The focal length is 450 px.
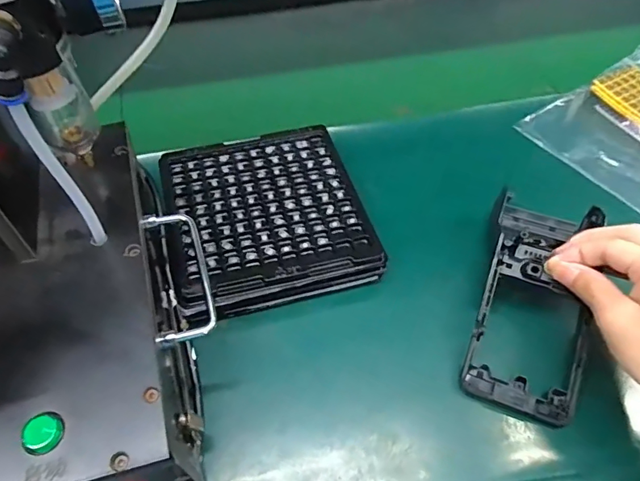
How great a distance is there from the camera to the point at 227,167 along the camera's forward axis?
40.3 cm

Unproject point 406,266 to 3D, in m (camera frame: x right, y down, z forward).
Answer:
(0.070, 0.023, 0.386)

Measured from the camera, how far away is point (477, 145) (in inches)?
18.71

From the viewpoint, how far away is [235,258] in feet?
1.138

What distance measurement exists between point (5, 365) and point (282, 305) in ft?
0.627

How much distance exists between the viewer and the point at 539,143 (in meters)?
0.485

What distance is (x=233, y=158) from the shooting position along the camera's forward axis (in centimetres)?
41.0

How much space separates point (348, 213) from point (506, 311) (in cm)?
14.6

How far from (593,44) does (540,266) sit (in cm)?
52.0

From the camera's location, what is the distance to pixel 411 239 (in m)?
0.399

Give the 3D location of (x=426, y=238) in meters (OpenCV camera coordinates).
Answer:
(0.089, -0.001, 0.402)

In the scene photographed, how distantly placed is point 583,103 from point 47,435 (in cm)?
56.0

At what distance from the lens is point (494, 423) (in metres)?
0.330

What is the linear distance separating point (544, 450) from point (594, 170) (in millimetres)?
279

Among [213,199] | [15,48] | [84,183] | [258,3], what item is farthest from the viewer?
[258,3]

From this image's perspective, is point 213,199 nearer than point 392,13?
Yes

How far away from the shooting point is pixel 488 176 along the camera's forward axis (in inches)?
17.66

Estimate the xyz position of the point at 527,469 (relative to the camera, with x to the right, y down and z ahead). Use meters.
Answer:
(0.137, 0.154, 0.313)

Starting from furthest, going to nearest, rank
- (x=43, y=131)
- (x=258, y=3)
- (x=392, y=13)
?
(x=392, y=13) > (x=258, y=3) > (x=43, y=131)

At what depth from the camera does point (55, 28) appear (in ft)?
0.637

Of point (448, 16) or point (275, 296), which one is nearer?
point (275, 296)

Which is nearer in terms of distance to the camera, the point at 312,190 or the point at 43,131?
the point at 43,131

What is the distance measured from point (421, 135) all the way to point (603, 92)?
20.0cm
